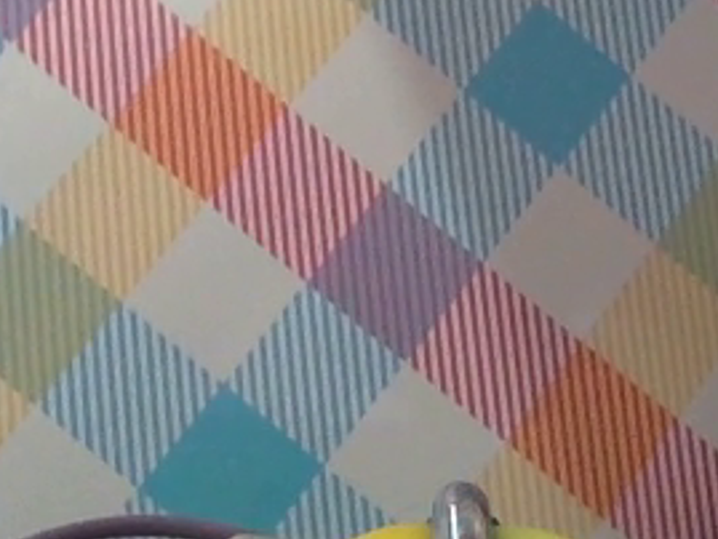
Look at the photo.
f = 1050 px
| point (142, 196) distance from viewpoint (centimeters) | 73 |
| point (487, 57) z-depth (centimeters) | 74 |
| camera depth of point (551, 449) (centimeters) | 72 |
| spatial distance point (551, 449) to point (612, 225) (centimeters) | 16 |
| point (310, 521) observed depth (centimeters) | 72 |
| point (612, 225) distance from viewpoint (centimeters) | 73 |
| d(point (73, 430), point (487, 57)) (centimeters) | 38 |
